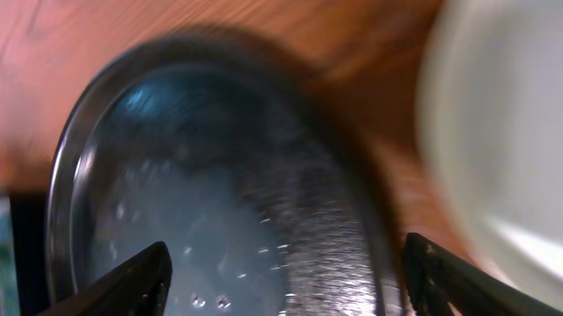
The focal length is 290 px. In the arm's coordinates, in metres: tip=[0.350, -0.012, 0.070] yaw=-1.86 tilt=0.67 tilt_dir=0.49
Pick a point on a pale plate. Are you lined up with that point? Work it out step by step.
Pale plate: pixel (501, 132)
Going straight down, the gripper lands at: (344, 222)
Gap right in the image ≈ 0.072 m
Gap up in the image ≈ 0.048 m
Image right, in the arm's axes = (cos(yaw), sin(yaw)) = (cos(-1.86), sin(-1.86)) = (-0.285, -0.958)
Image up, in the arm's axes = (-sin(yaw), cos(yaw)) = (0.958, -0.285)
Move = gap right × image right + gap up × image up = 0.072 × (-0.285, -0.958) + 0.048 × (0.958, -0.285) = (0.025, -0.083) m
New position = tip + move = (0.350, -0.012) + (0.025, -0.083) = (0.375, -0.095) m
Length of the move = √(0.025² + (-0.083)²) = 0.087 m
Lined up (within 0.02 m)? 0.087 ≥ 0.02, so no
